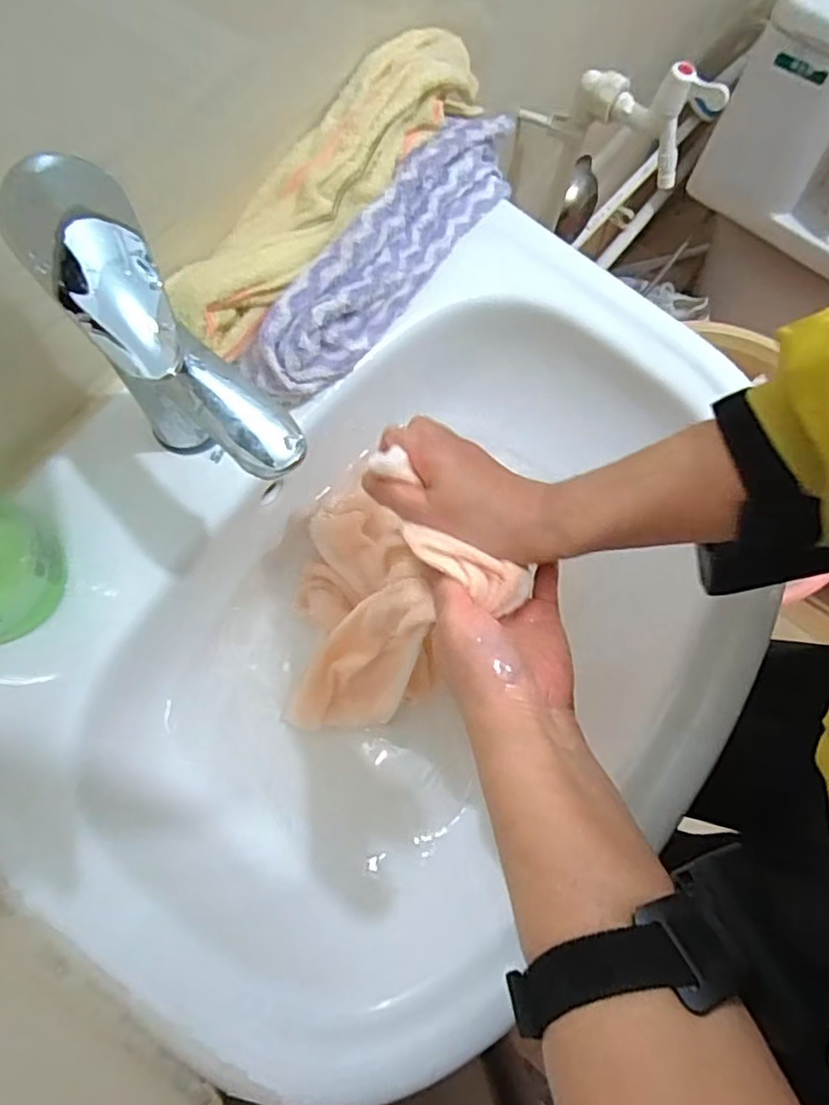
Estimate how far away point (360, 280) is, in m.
0.420
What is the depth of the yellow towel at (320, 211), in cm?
43.2
